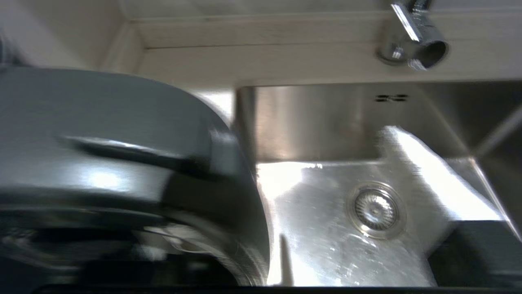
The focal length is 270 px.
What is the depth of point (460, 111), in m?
0.43
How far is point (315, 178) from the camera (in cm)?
52.4
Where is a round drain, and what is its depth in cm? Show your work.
Position in the image: (376, 212)
Opposite edges: (360, 186), (392, 236)
Size in pixels = √((392 − 360)² + (236 − 186)²) = 59 px
Real size ≈ 10.4 cm
Depth = focal length × real size ÷ size in pixels = 270 × 10.4 ÷ 59 = 47.6 cm
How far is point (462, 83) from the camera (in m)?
0.40
